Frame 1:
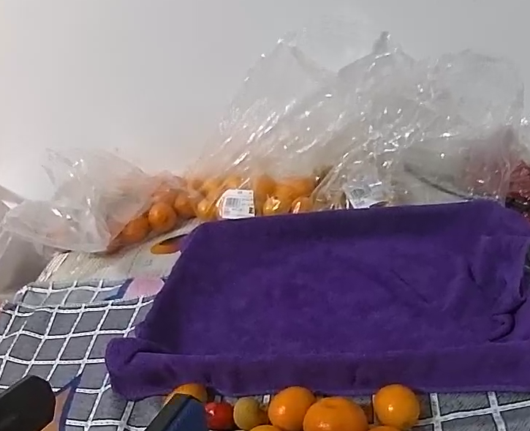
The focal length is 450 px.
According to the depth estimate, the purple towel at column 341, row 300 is 0.401 m from the camera.
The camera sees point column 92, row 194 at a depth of 0.506 m.
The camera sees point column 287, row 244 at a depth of 0.491 m.
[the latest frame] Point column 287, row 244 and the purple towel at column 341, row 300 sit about 0.110 m from each other.
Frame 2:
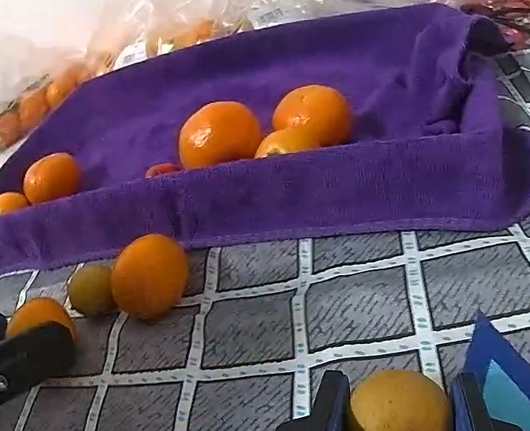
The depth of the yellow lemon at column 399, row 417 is 0.092 m.
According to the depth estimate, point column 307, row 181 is 0.176 m from the camera.
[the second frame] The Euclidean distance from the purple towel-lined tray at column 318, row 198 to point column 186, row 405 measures 0.093 m.
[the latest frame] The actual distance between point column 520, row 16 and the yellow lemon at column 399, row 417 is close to 0.336 m.
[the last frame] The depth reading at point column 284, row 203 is 0.183 m.
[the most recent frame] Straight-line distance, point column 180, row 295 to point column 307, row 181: 0.072 m.
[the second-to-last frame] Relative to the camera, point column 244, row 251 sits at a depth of 0.495 m.
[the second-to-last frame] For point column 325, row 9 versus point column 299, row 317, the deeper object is point column 325, row 9.
